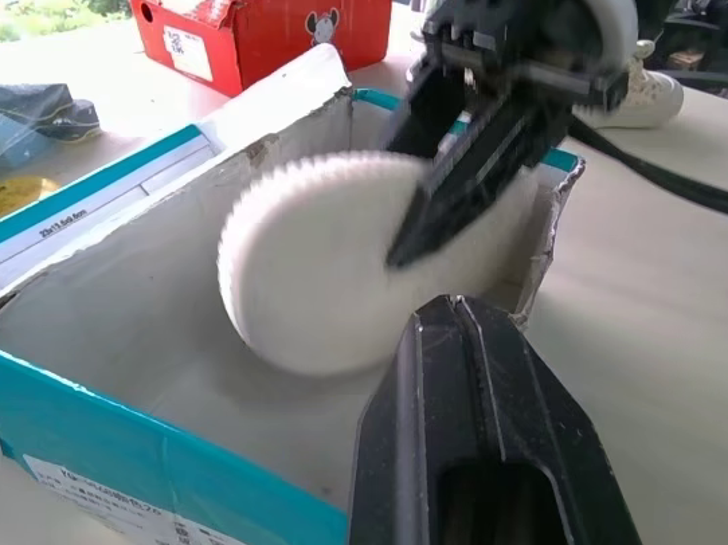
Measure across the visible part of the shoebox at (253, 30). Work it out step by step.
True size ≈ 23.8 cm
Edges: (139, 30), (388, 32)
Apparent size = √((388 - 139)² + (32 - 30)²) = 249 px
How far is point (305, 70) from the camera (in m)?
0.279
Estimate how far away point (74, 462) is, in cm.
14.9
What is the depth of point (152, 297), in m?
0.200
